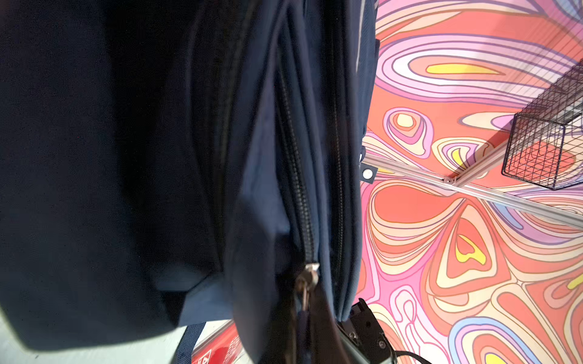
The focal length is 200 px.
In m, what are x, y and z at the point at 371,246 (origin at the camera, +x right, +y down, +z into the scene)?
(0.318, 0.248, 0.809)

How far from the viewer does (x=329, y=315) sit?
6.7cm

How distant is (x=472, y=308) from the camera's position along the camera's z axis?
680 mm

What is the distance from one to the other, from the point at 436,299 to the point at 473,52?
712 mm

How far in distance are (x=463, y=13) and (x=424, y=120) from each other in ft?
0.976

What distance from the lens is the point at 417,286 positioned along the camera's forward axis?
2.401 feet

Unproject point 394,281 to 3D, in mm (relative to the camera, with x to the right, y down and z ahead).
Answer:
(381, 351, 753)

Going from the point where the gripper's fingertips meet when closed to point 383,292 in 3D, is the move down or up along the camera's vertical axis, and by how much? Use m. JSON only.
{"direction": "down", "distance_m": 0.337}

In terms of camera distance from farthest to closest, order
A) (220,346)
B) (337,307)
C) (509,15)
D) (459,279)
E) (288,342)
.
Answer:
(459,279) > (509,15) > (220,346) > (337,307) > (288,342)

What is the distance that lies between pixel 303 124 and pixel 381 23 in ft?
1.680

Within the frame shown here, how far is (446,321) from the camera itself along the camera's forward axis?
26.81 inches

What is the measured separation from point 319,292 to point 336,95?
7.0 centimetres

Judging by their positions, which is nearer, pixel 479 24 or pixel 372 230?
pixel 479 24

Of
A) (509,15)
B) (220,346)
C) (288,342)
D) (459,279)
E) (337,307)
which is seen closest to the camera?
(288,342)

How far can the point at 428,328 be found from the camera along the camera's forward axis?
0.684 m

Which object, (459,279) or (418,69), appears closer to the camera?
(418,69)

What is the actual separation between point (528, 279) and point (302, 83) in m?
1.054

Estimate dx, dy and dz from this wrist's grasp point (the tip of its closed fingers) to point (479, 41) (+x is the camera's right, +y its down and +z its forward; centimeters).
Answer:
(37.2, -30.8, 30.7)

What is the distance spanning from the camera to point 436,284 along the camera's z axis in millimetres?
722

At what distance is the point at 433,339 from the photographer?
672mm

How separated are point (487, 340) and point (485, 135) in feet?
1.987

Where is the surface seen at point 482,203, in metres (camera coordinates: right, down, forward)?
(0.737, 0.087, 0.783)

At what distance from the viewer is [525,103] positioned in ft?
1.536

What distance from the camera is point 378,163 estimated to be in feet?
2.983

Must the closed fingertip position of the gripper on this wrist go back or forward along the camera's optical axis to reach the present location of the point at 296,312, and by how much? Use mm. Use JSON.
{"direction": "back", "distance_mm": 28}

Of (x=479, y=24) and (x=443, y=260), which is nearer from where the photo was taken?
(x=479, y=24)

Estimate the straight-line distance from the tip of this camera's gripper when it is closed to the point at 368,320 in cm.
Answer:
19.1
